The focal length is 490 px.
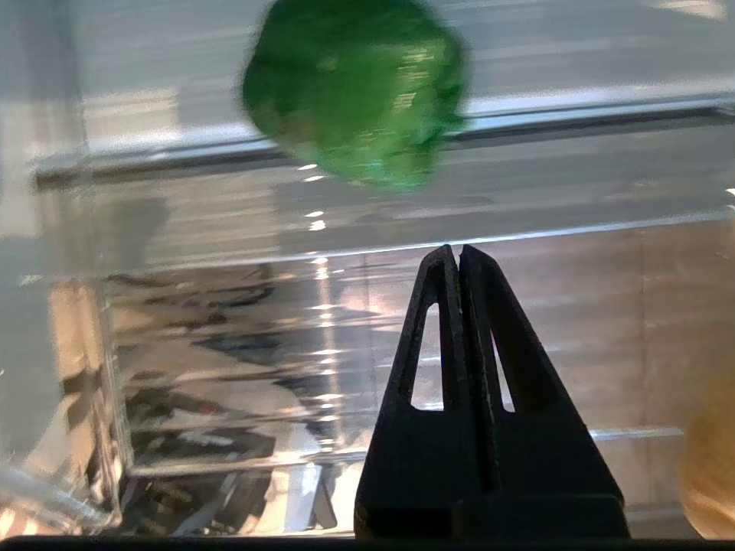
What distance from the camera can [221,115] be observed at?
26.0cm

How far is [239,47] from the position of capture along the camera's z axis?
0.812 feet

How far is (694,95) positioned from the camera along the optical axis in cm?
23.7

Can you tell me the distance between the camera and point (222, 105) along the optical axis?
0.259 meters

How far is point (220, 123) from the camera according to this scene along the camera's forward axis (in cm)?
26.1

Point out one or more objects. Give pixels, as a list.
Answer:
- pepper (356, 92)

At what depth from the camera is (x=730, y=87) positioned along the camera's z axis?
0.231 meters

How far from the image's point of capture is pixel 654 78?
0.235 metres
